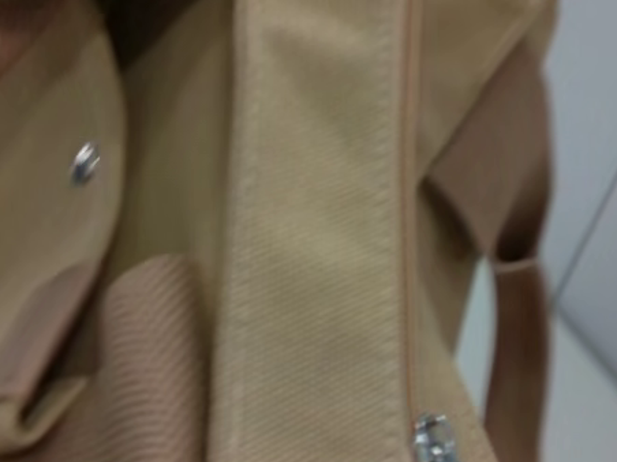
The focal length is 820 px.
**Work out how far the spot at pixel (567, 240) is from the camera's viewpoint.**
635 mm

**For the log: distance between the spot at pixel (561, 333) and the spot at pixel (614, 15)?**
239 mm

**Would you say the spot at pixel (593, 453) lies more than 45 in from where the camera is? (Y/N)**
N

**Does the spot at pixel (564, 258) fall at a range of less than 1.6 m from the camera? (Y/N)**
Y

